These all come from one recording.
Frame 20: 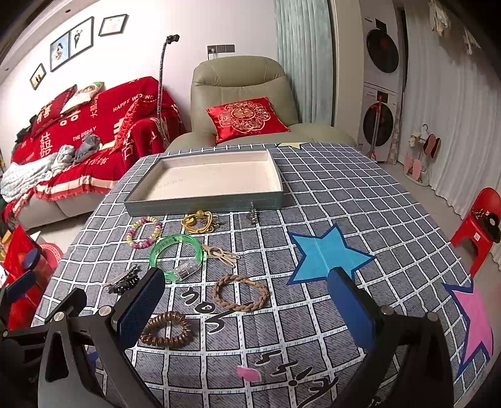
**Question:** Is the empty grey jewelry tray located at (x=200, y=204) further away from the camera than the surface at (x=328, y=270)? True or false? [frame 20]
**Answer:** true

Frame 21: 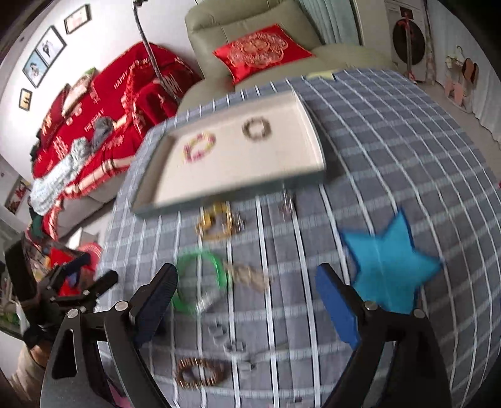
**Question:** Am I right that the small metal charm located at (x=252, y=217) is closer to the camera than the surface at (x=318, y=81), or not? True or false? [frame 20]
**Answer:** true

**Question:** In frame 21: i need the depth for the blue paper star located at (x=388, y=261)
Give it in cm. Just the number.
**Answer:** 14.5

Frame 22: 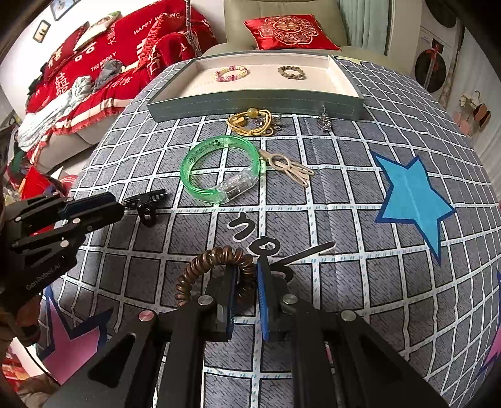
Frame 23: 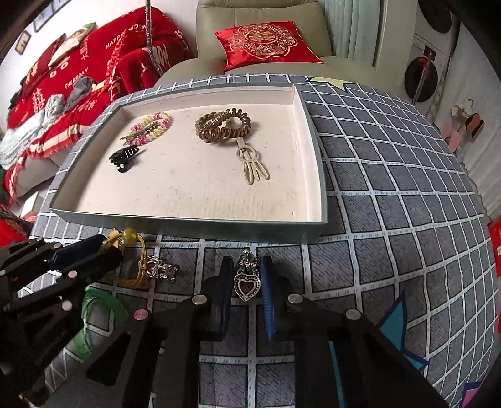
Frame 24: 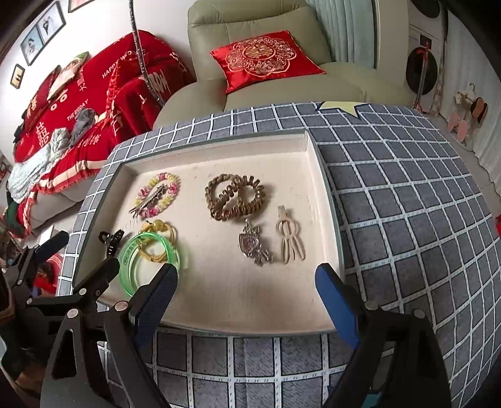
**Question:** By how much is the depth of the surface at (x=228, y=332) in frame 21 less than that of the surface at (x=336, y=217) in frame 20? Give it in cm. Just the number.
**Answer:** 13.0

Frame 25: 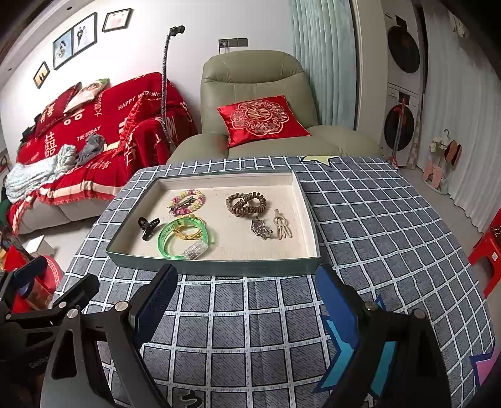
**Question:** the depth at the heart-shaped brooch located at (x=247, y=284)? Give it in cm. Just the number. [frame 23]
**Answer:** 12.4

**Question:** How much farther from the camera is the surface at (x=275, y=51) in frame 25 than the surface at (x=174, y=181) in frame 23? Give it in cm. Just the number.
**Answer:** 82.2

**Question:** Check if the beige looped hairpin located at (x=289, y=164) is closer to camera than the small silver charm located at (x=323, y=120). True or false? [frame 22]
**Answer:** true

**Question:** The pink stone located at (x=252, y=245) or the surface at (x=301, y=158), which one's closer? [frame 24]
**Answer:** pink stone located at (x=252, y=245)

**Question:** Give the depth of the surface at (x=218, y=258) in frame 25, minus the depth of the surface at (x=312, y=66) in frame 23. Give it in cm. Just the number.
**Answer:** -29.7

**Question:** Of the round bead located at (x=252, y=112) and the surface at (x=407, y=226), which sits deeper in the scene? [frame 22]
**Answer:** round bead located at (x=252, y=112)

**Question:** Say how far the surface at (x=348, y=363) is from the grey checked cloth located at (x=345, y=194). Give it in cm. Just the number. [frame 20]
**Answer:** 30.4

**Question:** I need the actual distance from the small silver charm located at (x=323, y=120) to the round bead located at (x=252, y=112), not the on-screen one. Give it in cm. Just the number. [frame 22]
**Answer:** 8.4

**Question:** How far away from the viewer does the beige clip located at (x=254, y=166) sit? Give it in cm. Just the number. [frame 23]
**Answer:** 17.5

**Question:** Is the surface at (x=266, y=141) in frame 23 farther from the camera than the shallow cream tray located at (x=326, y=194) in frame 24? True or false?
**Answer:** true

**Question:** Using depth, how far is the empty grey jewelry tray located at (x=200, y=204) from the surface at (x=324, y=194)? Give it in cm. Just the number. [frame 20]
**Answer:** 23.1

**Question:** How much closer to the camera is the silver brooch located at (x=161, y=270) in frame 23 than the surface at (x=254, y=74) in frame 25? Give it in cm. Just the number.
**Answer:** 89.8

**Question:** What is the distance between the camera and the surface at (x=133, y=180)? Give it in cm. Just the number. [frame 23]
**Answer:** 18.2

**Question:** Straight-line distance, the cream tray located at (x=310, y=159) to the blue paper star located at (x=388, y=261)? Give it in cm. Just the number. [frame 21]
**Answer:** 15.9

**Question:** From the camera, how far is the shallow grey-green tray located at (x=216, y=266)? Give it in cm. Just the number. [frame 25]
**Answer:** 21.3

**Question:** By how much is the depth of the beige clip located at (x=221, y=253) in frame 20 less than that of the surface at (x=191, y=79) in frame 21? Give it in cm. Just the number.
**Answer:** 89.8

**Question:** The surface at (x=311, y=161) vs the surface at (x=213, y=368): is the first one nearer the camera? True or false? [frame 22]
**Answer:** false

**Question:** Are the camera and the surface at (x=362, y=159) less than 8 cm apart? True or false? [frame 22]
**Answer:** false

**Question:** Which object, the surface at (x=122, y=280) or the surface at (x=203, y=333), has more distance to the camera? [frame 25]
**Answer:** surface at (x=122, y=280)

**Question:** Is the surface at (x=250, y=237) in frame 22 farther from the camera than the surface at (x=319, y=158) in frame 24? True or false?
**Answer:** false

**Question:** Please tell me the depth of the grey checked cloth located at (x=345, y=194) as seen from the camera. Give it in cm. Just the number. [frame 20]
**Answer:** 34.7

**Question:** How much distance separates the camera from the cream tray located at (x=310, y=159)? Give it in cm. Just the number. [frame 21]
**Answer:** 23.6

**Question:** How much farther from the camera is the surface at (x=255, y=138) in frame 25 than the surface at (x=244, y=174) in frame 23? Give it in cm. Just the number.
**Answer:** 68.7

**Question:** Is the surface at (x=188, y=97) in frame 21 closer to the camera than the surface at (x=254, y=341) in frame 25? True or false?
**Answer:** false

